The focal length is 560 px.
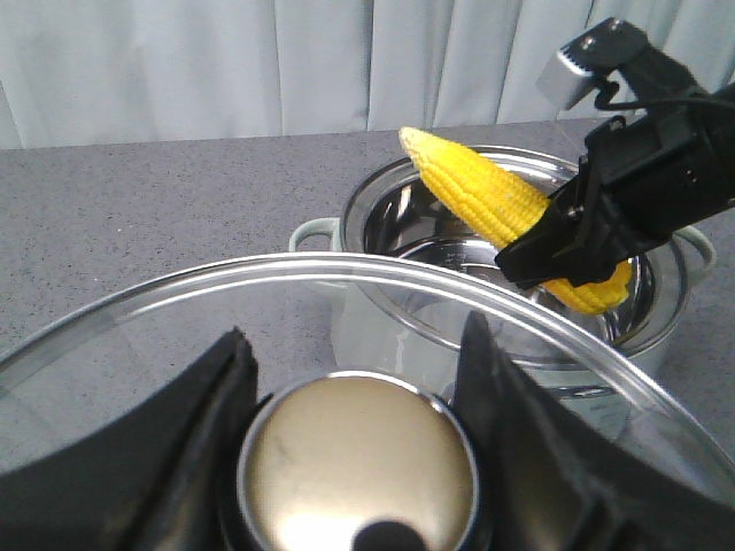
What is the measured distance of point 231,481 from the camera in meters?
0.09

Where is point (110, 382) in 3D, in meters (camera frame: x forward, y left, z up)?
(0.405, 0.184, -0.095)

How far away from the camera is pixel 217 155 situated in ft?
2.33

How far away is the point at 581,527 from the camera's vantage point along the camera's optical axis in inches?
2.73

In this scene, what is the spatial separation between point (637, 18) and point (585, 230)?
0.58 metres

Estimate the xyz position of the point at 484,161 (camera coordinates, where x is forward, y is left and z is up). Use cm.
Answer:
(38.8, -8.0, 6.1)

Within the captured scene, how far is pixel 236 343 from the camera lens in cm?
11.2

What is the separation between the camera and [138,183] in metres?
0.66

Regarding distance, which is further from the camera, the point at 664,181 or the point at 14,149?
the point at 14,149

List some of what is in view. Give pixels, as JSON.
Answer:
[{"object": "lid", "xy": [138, 332]}]

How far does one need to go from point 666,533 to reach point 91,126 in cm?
75.8

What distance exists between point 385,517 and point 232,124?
702mm

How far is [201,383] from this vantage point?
9.4cm

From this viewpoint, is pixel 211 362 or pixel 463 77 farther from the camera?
pixel 463 77

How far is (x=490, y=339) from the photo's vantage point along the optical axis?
11.5 cm

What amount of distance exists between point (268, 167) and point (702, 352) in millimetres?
499

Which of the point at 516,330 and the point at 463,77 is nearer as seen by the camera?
the point at 516,330

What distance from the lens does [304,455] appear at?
3.69 inches
